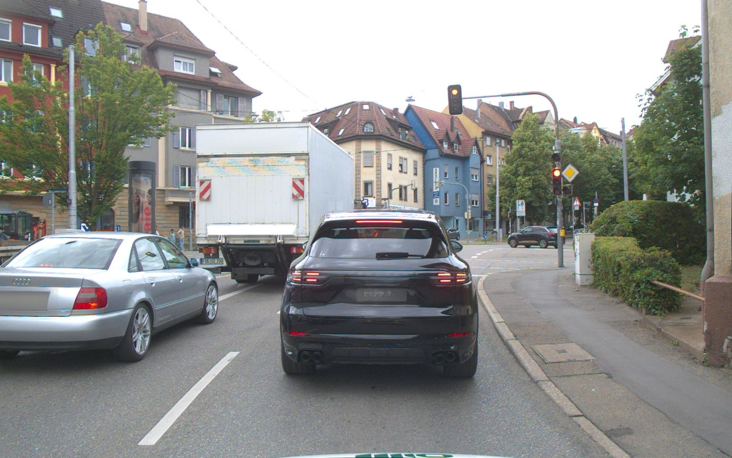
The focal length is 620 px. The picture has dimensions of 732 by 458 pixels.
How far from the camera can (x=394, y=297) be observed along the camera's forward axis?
217 inches

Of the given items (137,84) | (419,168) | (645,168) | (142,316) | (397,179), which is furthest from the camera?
(419,168)

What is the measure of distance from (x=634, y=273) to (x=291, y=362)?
594 cm

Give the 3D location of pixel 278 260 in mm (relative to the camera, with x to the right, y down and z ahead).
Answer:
(-2054, 742, 13583)

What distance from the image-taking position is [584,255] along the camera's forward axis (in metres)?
13.0

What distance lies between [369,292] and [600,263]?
7.78 metres

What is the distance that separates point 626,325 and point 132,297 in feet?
20.6

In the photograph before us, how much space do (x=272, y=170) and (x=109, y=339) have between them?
732 cm

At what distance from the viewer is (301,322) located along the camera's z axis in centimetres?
566

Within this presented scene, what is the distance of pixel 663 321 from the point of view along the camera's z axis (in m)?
7.90

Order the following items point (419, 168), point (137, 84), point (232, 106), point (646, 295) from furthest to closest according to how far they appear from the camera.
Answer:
point (419, 168) > point (232, 106) > point (137, 84) > point (646, 295)

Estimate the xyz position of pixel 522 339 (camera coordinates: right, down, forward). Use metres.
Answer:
(1.93, 1.39, 7.88)

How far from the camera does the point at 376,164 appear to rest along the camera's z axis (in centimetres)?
6926

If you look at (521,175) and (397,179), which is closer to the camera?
(521,175)

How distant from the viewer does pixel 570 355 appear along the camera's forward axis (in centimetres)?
686

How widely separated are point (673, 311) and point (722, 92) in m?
3.21

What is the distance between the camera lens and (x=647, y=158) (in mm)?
18107

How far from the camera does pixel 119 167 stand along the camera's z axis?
29.4 meters

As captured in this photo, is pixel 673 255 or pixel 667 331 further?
pixel 673 255

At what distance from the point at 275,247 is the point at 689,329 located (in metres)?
8.26

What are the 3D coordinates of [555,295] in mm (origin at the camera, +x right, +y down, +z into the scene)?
(3533, 1278, 11833)

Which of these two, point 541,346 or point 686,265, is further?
point 686,265

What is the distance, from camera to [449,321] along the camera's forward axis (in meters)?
5.49
